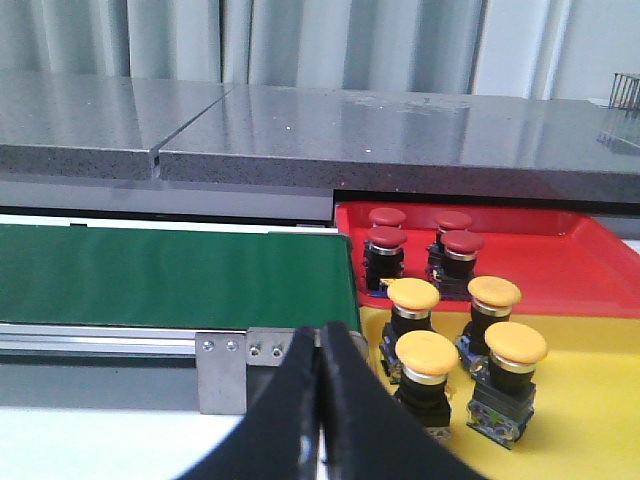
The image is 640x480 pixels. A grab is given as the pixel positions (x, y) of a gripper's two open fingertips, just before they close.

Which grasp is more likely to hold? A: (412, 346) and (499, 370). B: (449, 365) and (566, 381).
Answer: B

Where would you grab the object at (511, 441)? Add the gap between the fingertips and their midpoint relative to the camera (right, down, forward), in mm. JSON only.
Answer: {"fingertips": [[462, 360], [557, 390]], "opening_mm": 60, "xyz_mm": [127, 97, 329]}

